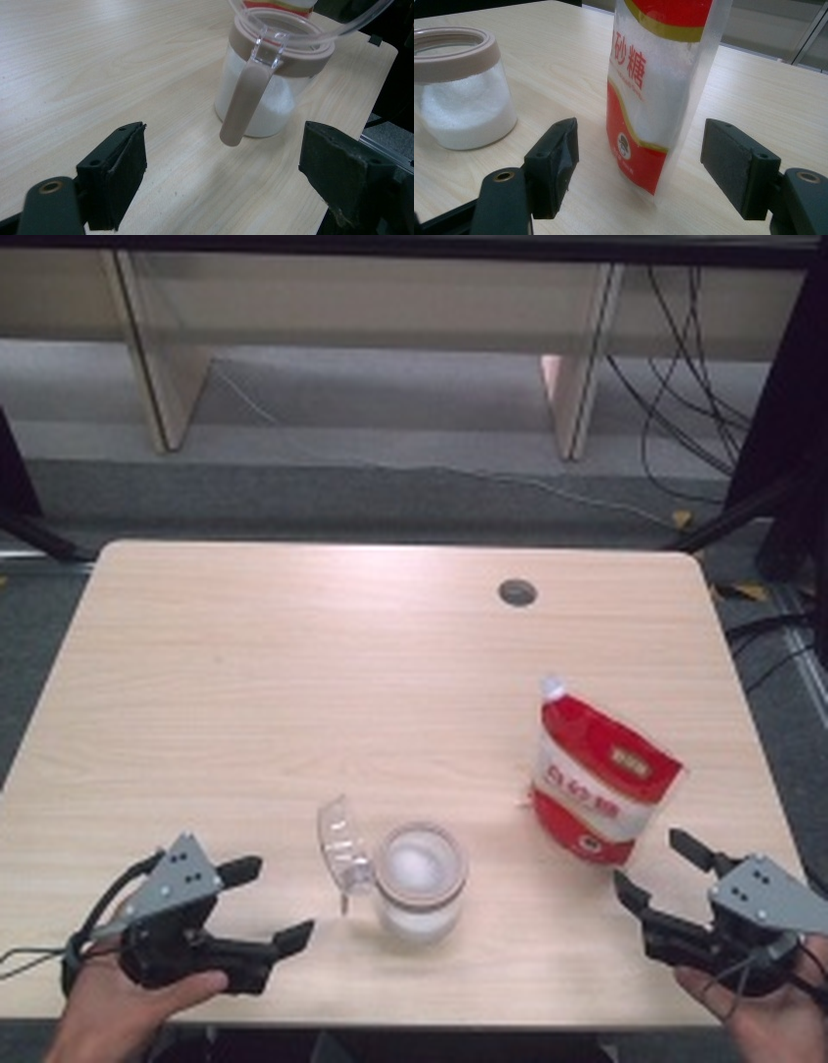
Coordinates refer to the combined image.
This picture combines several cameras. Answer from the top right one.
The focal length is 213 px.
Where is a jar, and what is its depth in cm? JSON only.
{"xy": [460, 88], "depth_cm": 16.9}
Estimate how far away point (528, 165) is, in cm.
6.7
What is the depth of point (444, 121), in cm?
18.3
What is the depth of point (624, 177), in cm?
19.6
